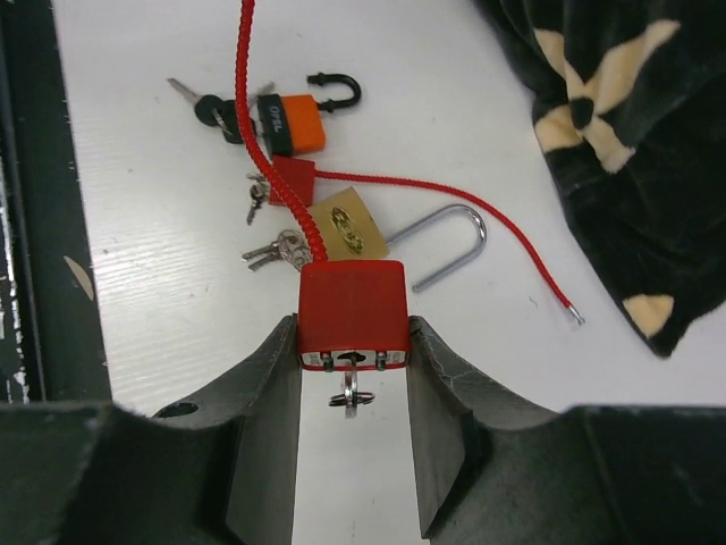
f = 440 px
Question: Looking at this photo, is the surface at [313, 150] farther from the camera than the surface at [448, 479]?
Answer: Yes.

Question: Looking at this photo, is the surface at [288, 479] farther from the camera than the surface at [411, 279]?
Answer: No.

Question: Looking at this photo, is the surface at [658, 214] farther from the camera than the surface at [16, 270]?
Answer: Yes.

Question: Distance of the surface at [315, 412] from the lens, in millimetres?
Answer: 299

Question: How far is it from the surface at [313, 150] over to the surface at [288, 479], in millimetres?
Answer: 265

